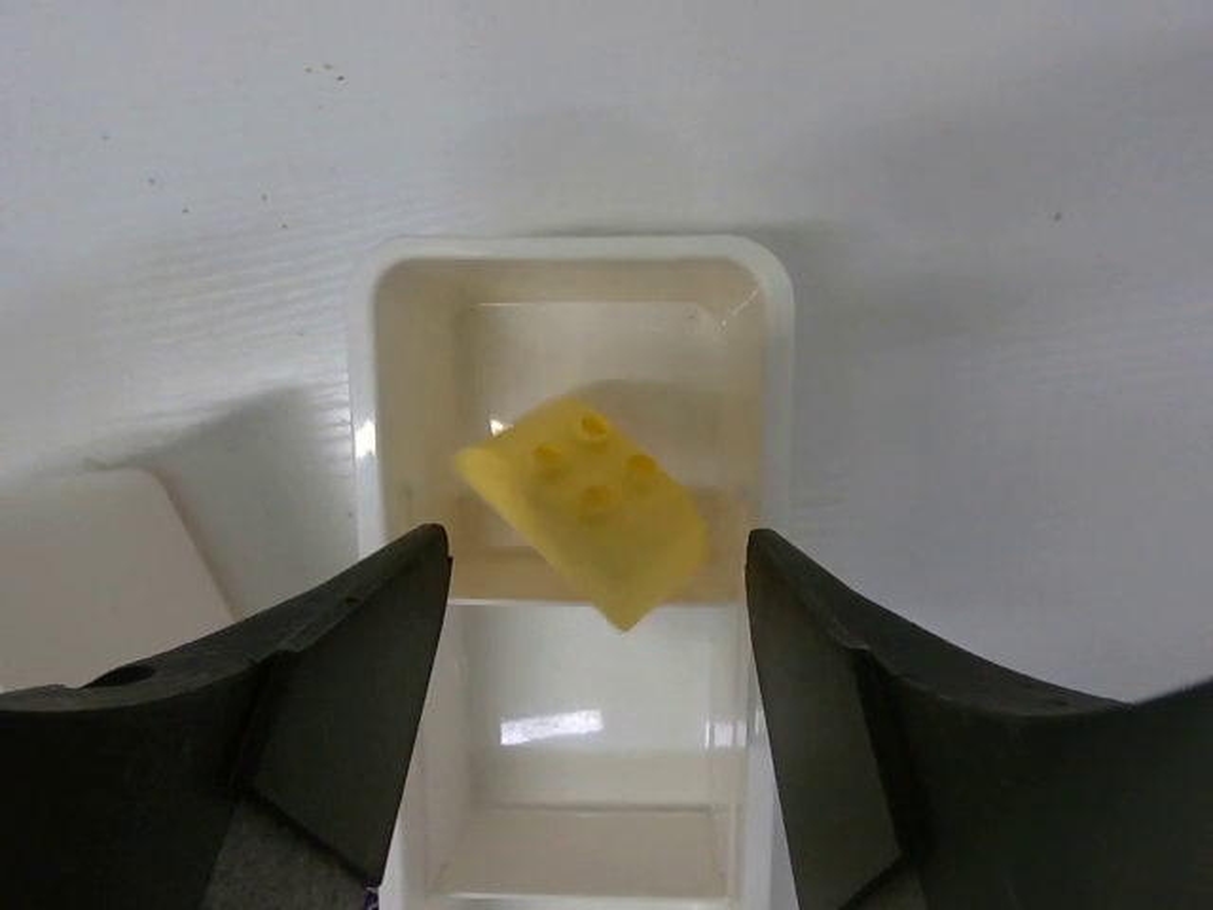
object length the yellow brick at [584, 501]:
5 centimetres
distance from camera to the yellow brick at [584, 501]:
17 centimetres
